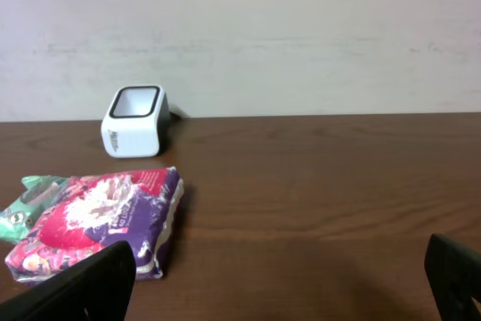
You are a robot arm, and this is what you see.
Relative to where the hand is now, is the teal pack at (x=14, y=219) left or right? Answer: Left.
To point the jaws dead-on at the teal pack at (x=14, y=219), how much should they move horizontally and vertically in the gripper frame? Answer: Left: 0.261 m, down: 0.103 m.
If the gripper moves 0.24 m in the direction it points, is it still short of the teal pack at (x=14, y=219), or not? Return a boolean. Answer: False
